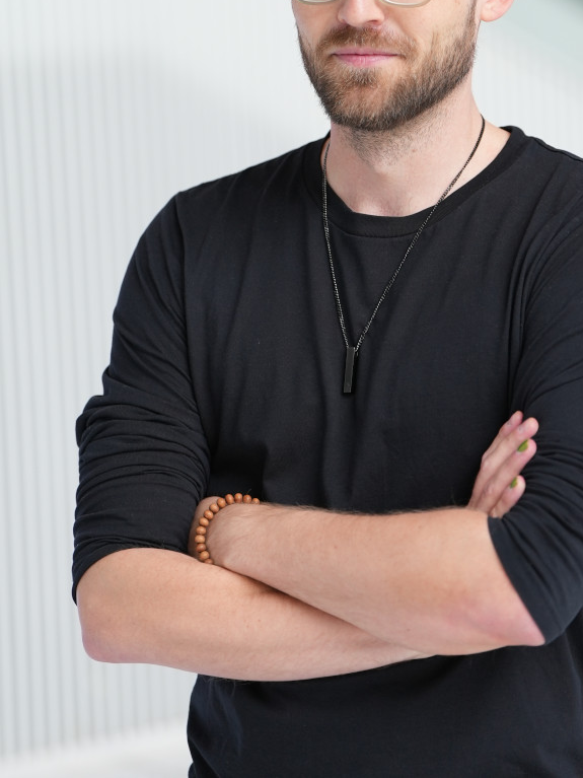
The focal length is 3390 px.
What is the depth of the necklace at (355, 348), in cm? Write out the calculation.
Endpoints: (484, 119), (342, 393)
Real size ≈ 24.3 cm
Size in pixels = √((484 − 342)² + (393 − 119)²) = 309 px
Distance from the camera = focal length × real size ÷ size in pixels = 3390 × 24.3 ÷ 309 = 266.6 cm
